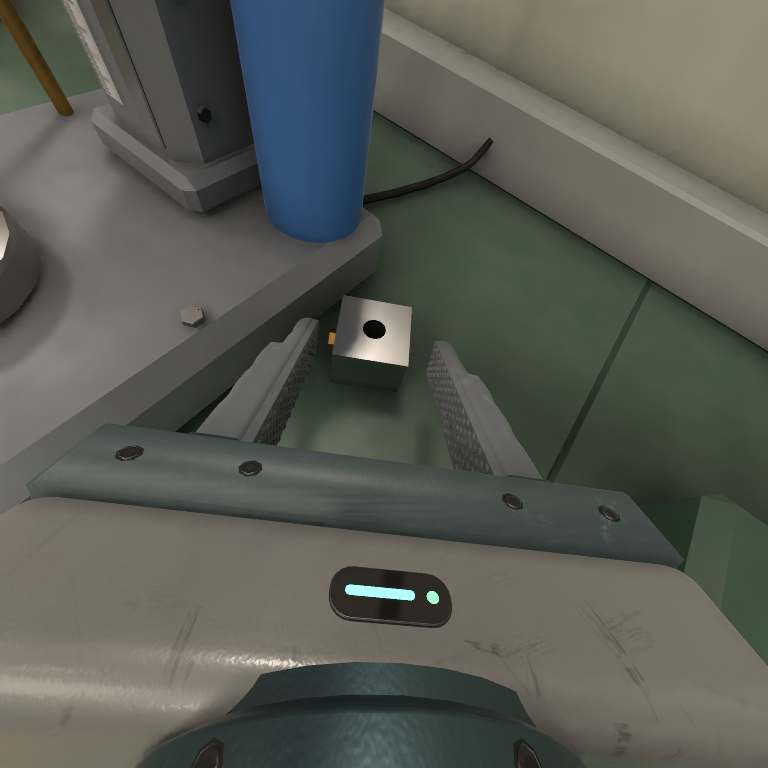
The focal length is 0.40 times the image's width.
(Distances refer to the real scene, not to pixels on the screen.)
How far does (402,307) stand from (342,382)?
0.230 feet

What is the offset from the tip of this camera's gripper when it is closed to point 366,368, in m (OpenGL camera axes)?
(-0.006, -0.012, -0.018)

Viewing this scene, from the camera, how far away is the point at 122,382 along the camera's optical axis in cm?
16.3

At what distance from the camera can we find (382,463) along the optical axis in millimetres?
79

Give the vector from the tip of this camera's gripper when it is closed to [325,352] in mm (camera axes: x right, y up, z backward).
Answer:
(-40, 2, -51)

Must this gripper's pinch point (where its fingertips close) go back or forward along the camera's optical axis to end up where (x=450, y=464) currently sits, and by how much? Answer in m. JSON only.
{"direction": "forward", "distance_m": 0.027}

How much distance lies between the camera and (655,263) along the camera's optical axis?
0.348 meters

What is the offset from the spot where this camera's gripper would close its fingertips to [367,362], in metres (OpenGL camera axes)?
(-0.005, -0.008, -0.011)

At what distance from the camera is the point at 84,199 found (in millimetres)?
211

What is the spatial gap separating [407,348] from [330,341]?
0.055 meters

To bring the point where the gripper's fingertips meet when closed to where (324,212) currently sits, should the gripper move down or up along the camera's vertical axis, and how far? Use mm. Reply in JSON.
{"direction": "up", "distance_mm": 85}

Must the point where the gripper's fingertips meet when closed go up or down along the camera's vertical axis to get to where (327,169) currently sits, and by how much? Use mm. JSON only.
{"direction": "up", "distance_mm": 97}

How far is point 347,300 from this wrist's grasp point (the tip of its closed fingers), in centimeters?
5.0

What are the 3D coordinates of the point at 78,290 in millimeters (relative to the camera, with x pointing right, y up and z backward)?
(-167, 51, -182)

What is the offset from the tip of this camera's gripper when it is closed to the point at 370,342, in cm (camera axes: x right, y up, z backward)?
(-0.3, 0.5, -1.4)

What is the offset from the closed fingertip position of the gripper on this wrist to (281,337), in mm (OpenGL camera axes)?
(-66, 10, -26)

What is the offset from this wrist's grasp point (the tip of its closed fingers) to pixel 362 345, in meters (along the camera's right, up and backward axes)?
(-0.008, 0.003, -0.012)

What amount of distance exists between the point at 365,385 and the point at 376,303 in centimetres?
6.0

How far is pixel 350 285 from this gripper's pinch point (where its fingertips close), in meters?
0.087

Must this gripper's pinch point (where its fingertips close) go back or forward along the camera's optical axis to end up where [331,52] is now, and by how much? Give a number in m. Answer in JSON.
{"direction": "back", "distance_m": 0.065}
